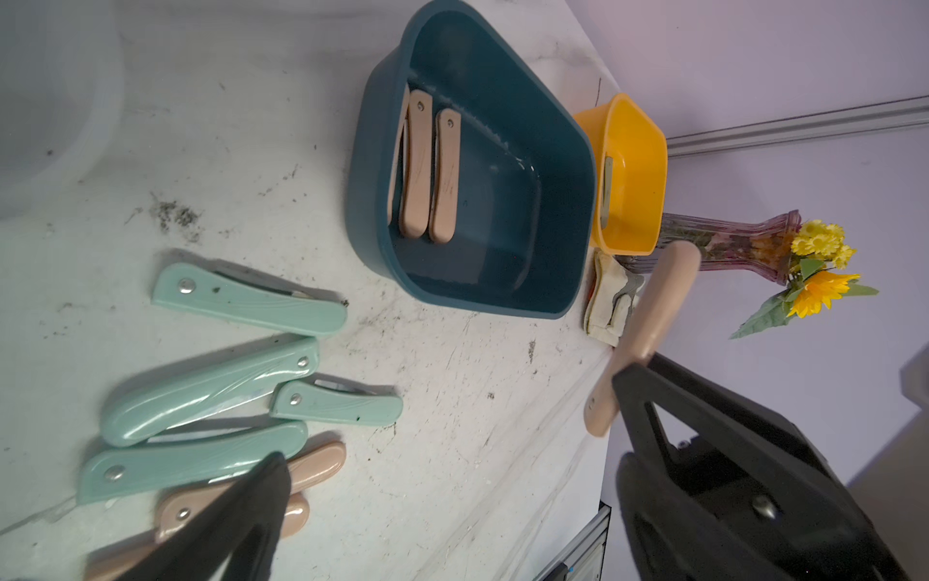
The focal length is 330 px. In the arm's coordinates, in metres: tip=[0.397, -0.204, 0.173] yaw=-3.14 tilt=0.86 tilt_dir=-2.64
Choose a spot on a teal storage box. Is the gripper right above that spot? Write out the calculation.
Teal storage box: pixel (508, 267)
Where the gripper would land: (287, 360)
Gap right in the image ≈ 0.221 m
Gap up in the image ≈ 0.045 m
Image right, in the arm's axes = (cos(yaw), sin(yaw)) = (cos(-3.14), sin(-3.14)) = (-1.000, -0.002)
Image up, in the arm's axes = (-sin(yaw), cos(yaw)) = (0.002, -1.000)
Move = gap right × image right + gap up × image up = 0.221 × (-1.000, -0.002) + 0.045 × (0.002, -1.000) = (-0.221, -0.045) m
New position = tip + move = (0.397, -0.204) + (-0.221, -0.045) = (0.176, -0.249) m
Distance to move = √((-0.221)² + (-0.045)²) = 0.226 m
Lined up (within 0.02 m)? 0.226 ≥ 0.02, so no
